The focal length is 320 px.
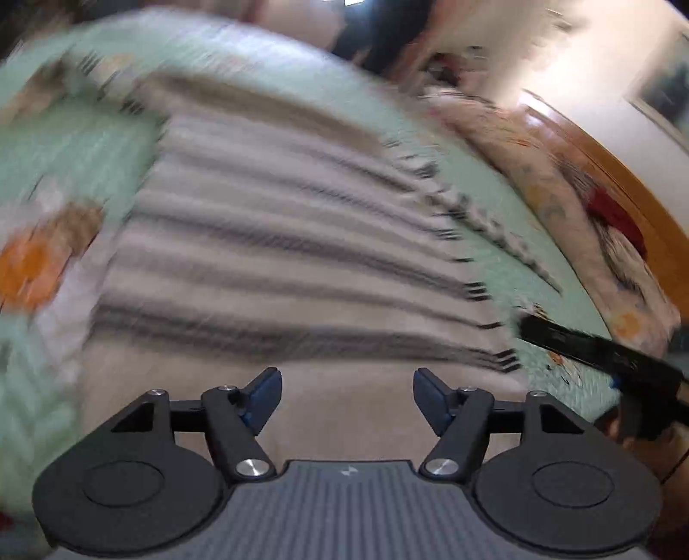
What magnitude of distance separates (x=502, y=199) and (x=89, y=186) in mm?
965

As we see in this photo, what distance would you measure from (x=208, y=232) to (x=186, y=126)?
0.580ft

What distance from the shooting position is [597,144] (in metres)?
1.218

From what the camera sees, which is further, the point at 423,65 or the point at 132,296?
the point at 423,65

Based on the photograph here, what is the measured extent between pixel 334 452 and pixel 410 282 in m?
0.176

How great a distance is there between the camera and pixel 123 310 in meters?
0.146

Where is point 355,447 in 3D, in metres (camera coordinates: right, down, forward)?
(0.004, 0.085, 0.168)

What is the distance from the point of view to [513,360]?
30.6 cm

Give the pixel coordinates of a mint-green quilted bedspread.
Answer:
(73, 147)

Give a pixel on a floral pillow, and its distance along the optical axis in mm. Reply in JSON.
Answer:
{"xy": [560, 203], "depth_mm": 930}

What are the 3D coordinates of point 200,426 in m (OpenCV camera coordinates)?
(-0.048, 0.041, 0.090)

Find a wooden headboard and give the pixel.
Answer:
(616, 172)

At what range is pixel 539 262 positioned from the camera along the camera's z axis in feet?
2.053

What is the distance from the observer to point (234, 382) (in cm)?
15.7

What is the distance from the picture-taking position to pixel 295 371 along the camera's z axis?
0.179m

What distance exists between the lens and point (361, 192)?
1.180ft

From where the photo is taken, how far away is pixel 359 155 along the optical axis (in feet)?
1.463

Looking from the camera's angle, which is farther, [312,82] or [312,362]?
[312,82]

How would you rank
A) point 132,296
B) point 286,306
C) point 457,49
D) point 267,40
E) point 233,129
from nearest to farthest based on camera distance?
point 132,296, point 286,306, point 233,129, point 267,40, point 457,49

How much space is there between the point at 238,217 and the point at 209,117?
19.5 cm
